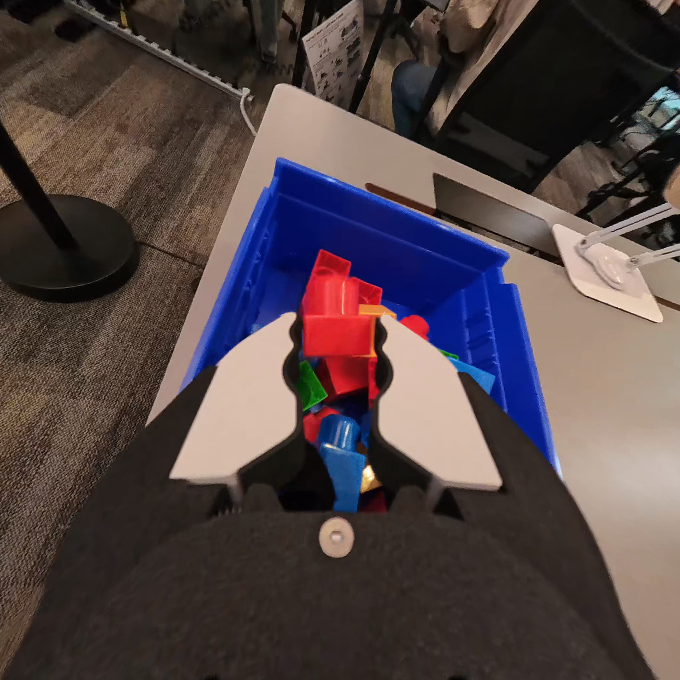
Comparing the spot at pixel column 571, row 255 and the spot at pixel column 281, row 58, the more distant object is the spot at pixel column 281, row 58.
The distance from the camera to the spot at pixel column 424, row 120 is 1127 millimetres.
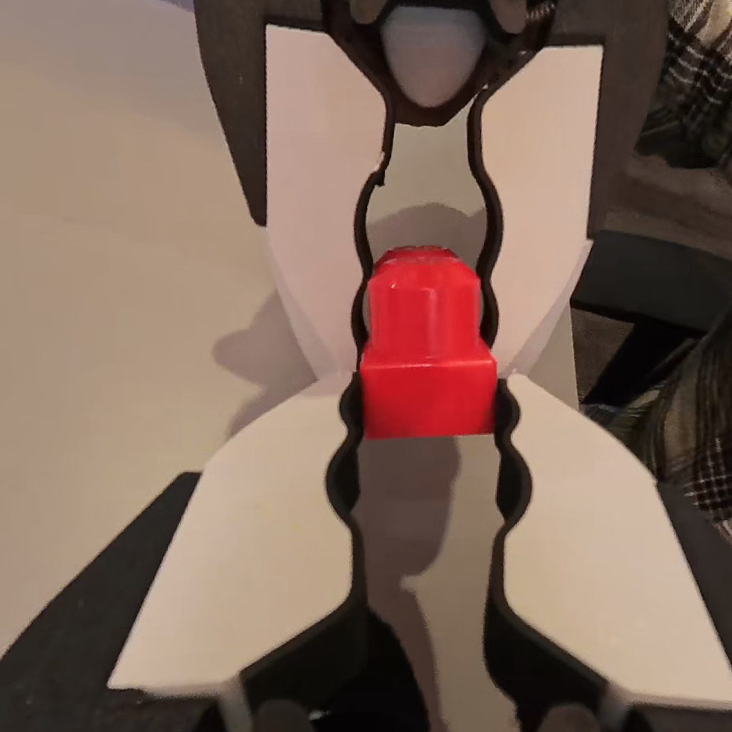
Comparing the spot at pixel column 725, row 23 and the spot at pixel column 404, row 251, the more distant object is the spot at pixel column 725, row 23.
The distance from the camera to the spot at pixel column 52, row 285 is 271 millimetres.
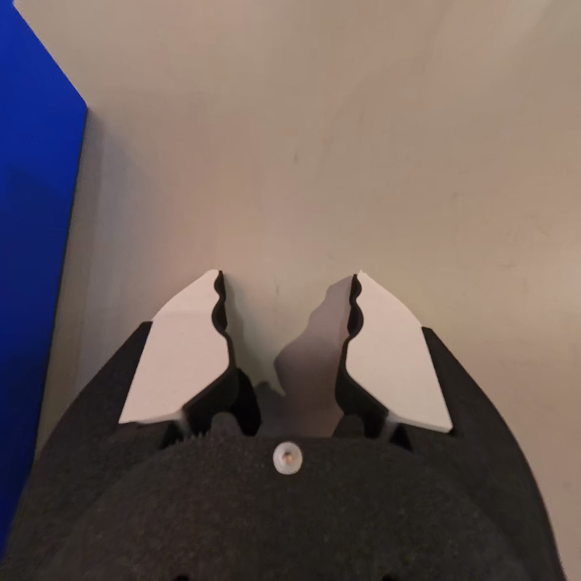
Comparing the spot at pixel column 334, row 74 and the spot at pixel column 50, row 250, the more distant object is the spot at pixel column 334, row 74.
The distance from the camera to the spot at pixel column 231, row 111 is 164 millimetres.
